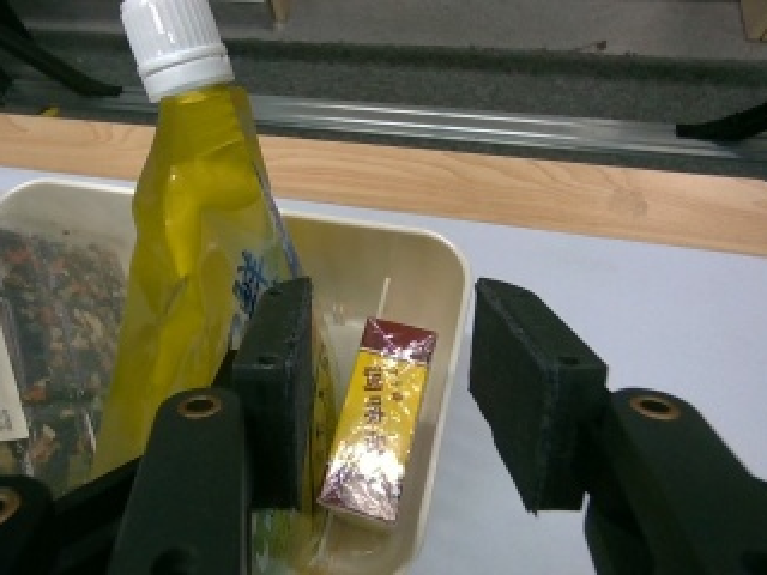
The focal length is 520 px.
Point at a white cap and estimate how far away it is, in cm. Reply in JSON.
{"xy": [168, 39], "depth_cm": 11.2}
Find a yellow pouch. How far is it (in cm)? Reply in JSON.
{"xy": [190, 240], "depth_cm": 8.0}
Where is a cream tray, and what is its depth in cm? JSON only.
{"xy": [442, 255], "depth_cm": 21.9}
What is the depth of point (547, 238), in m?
0.316
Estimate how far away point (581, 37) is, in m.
1.232
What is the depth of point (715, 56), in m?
1.157
